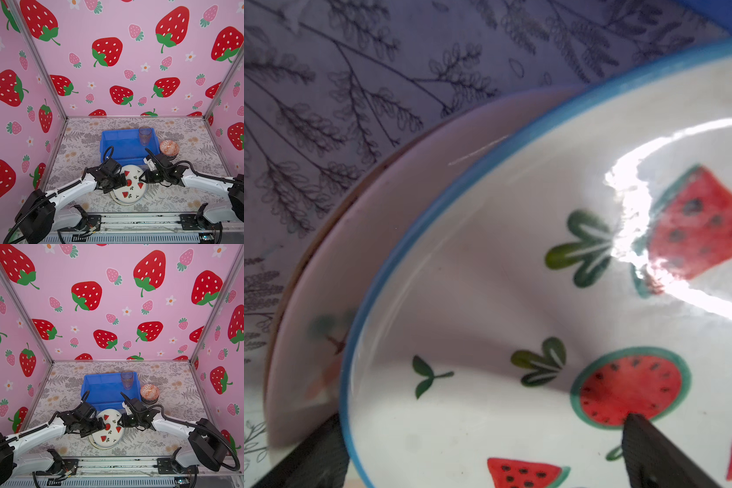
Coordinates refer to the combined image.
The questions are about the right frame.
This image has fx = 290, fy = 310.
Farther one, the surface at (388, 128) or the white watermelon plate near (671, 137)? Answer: The surface at (388, 128).
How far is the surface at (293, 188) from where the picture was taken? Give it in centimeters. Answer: Approximately 9.0 cm.
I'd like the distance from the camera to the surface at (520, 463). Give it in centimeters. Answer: Approximately 11.1 cm.
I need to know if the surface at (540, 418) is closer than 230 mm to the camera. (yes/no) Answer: Yes.
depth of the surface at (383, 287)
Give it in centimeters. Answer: Approximately 7.6 cm.
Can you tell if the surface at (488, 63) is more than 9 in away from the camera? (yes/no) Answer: No.
